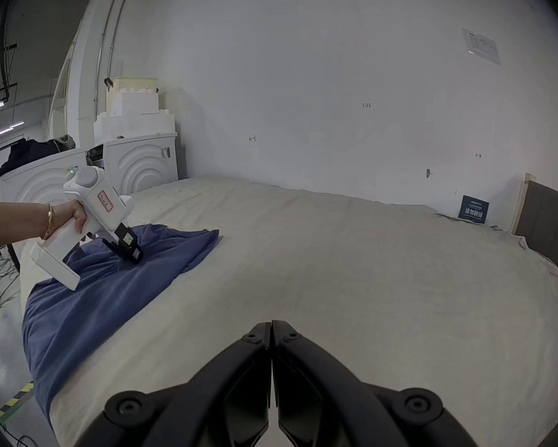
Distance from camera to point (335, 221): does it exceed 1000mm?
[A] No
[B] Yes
[A]
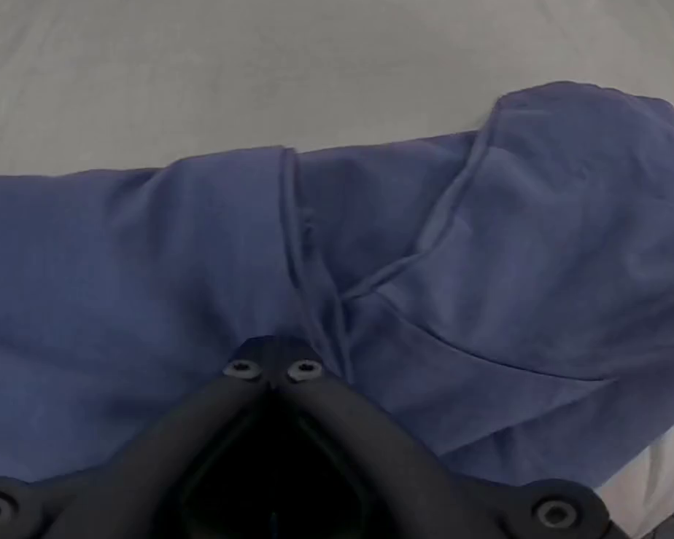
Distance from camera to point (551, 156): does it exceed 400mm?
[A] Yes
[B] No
[B]
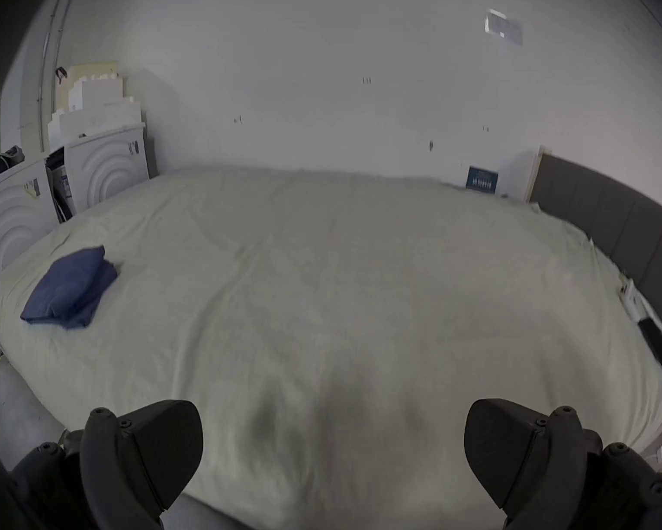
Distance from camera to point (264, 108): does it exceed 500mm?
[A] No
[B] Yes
[B]
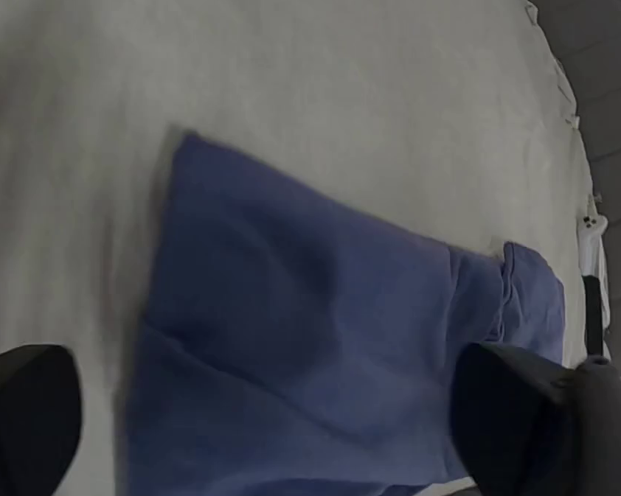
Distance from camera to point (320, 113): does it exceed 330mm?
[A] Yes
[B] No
[B]
